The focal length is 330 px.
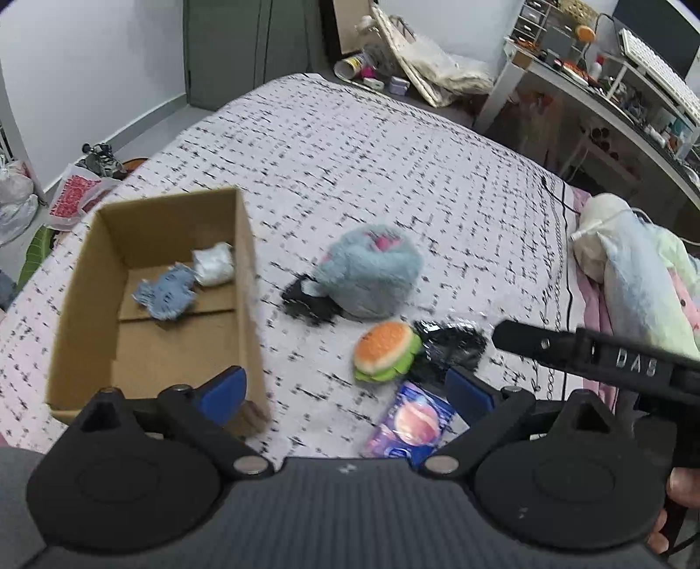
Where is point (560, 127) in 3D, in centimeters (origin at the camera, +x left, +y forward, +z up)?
(-64.3, 72.9, 49.7)

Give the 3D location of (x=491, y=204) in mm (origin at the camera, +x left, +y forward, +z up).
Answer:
(-223, 454, 136)

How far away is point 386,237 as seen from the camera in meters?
0.31

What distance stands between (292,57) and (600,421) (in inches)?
55.19

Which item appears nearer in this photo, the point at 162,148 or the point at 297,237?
the point at 297,237

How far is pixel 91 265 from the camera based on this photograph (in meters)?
0.22

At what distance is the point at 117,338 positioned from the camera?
0.26 meters

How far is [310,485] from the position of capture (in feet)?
0.18

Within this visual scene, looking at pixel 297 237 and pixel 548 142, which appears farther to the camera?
pixel 548 142

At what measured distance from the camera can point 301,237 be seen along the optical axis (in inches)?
14.18

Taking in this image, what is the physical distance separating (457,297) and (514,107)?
730mm

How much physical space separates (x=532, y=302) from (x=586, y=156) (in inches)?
31.18

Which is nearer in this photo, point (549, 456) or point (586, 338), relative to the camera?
point (549, 456)

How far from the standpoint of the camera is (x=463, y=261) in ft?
1.21

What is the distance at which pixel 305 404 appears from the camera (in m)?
0.26

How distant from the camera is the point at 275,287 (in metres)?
0.33

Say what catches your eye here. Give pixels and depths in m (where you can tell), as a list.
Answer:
- patterned bedspread [372,145]: 0.496 m
- open cardboard box [244,244]
- purple packet [411,422]: 0.237 m
- fluffy blue plush [372,271]: 0.276 m
- burger toy [385,350]: 0.254 m
- clear bag [450,345]

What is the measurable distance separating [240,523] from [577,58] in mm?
1100
